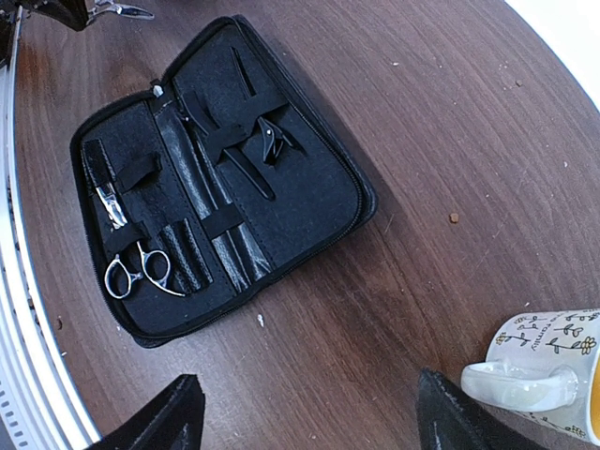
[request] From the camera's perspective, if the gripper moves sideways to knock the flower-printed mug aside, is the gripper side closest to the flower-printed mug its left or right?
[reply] Right
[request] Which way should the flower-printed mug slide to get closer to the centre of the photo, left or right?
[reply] Left
